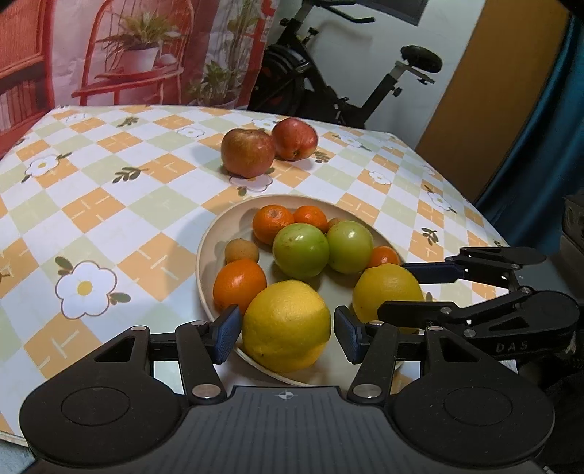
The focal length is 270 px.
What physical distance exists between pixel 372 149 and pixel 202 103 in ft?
2.837

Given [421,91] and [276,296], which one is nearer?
[276,296]

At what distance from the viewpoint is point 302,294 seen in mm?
152

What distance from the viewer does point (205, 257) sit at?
0.204 m

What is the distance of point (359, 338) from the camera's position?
10.6 cm

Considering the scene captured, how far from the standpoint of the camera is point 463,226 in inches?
16.74

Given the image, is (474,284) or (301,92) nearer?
(474,284)

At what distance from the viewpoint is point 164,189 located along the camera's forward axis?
278 millimetres

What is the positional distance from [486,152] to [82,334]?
1135 mm

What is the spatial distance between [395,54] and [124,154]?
149.4cm

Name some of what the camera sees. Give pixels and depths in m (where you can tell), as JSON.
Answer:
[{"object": "table", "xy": [110, 219], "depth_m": 0.228}, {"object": "exercise bike", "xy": [329, 84]}, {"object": "beige plate", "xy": [212, 233], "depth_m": 0.220}]

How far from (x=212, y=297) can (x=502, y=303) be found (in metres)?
0.193

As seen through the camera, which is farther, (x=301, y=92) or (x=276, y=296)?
(x=301, y=92)

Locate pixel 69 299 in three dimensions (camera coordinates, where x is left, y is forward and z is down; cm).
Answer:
(17.2, 16.1, 4.2)

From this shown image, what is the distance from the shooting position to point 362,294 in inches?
7.72

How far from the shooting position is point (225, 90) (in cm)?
112.1

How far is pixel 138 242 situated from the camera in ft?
0.724

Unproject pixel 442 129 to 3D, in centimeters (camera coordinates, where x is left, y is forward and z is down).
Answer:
(-56.2, 80.7, -42.3)
